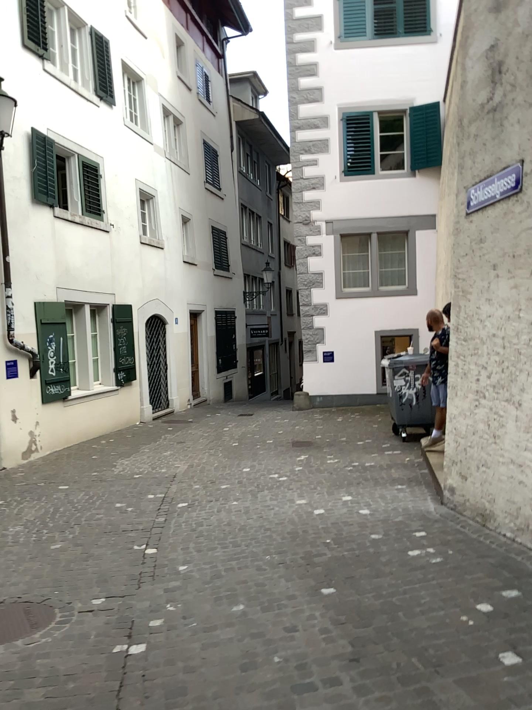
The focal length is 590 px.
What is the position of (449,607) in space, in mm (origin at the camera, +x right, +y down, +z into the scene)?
(1034, 1461, 3305)

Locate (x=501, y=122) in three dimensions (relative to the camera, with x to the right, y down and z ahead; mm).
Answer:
(1797, -1708, 4465)

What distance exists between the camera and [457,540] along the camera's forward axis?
176 inches

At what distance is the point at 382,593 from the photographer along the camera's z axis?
357 cm

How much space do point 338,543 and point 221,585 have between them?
112cm

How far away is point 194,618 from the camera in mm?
3420

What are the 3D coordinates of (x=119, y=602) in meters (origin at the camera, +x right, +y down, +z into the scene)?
(-0.93, 1.62, 3.75)

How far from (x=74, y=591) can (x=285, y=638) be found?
5.42 feet

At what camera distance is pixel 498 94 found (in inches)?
177

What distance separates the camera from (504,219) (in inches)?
173

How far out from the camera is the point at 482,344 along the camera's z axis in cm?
466

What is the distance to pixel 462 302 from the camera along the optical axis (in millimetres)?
4852

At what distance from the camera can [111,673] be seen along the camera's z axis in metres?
2.85

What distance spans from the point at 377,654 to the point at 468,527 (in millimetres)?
2253

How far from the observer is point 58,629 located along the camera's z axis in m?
3.34
